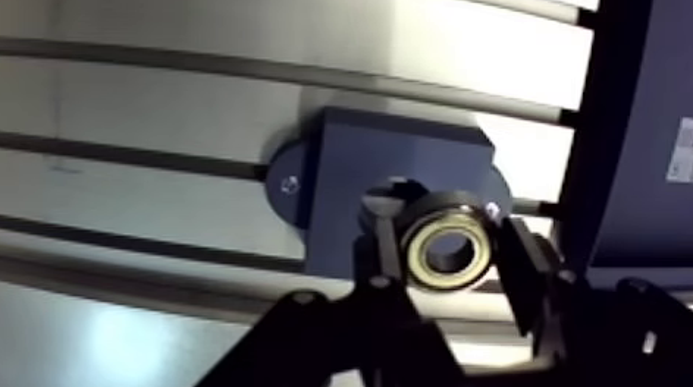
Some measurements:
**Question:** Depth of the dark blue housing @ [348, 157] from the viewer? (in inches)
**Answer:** Approximately 9.3 in.

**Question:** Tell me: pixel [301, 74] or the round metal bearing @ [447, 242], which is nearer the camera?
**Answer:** The round metal bearing @ [447, 242].

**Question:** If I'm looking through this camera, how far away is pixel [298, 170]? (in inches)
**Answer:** Approximately 10.0 in.

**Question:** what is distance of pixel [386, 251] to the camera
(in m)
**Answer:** Approximately 0.154 m.

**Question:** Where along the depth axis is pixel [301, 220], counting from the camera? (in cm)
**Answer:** Approximately 26.4 cm.

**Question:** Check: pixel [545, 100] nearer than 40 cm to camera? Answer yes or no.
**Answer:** Yes.

